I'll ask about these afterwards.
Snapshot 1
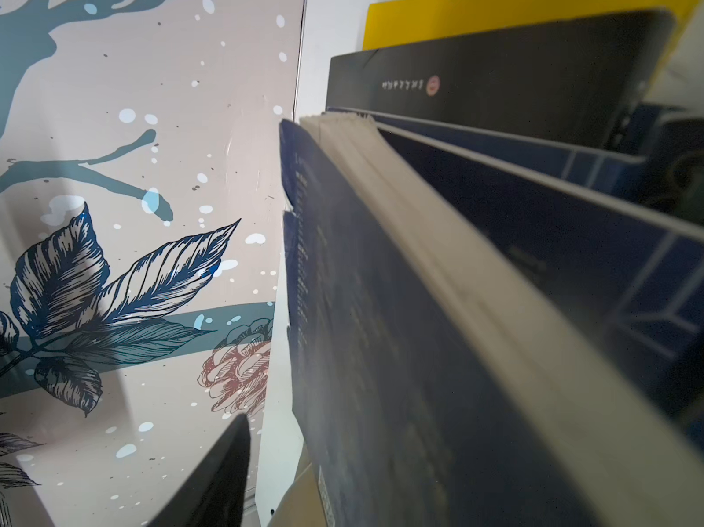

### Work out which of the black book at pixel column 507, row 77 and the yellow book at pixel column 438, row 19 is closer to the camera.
Should be the black book.

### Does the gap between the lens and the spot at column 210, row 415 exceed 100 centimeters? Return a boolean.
false

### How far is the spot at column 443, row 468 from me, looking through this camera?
About 7.8 centimeters.

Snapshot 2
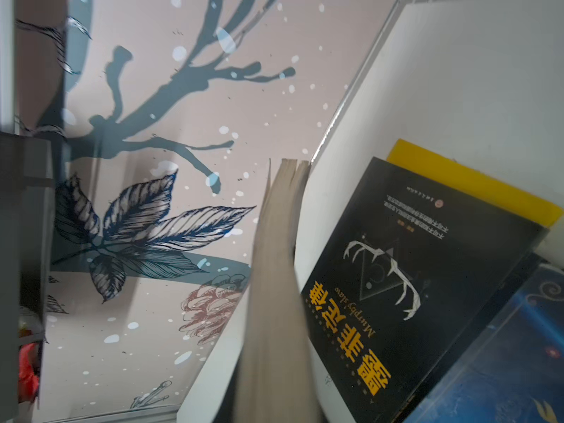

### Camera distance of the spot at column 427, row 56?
28.1 centimeters from the camera.

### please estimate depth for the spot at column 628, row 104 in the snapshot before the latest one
Close to 7.6 centimeters.

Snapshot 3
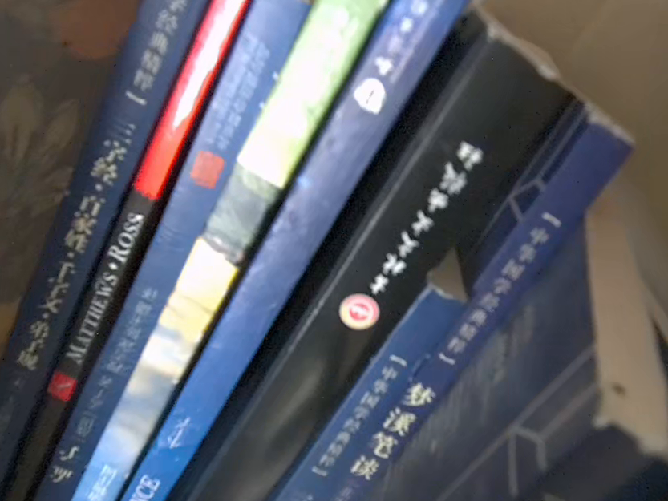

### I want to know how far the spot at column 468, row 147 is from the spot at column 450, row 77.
I'd say 1.0 centimeters.

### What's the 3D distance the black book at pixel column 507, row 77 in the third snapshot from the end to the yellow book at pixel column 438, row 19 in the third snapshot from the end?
approx 6.8 centimeters

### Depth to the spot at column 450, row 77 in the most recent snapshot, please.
Somewhere near 8.5 centimeters.

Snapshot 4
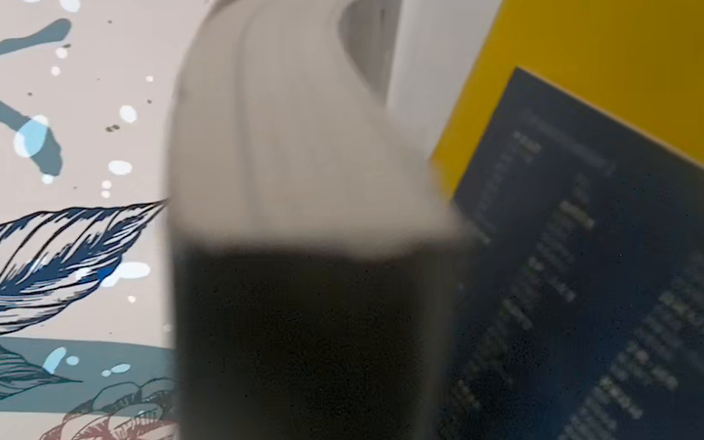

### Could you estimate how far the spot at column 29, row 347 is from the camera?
The spot at column 29, row 347 sits about 42.8 centimeters away.

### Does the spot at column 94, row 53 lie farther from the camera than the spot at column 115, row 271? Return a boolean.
false

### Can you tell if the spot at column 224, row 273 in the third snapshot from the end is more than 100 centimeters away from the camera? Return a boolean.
false

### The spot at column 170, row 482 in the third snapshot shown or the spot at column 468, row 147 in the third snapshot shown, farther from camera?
The more distant is the spot at column 170, row 482 in the third snapshot shown.

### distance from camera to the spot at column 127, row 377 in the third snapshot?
12.1 centimeters.

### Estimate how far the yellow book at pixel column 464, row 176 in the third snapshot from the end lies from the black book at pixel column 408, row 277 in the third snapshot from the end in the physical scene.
About 9.6 centimeters apart.

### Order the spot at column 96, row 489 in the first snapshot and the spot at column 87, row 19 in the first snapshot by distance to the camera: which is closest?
I'd say the spot at column 87, row 19 in the first snapshot.

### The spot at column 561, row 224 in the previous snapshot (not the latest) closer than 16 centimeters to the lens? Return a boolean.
true

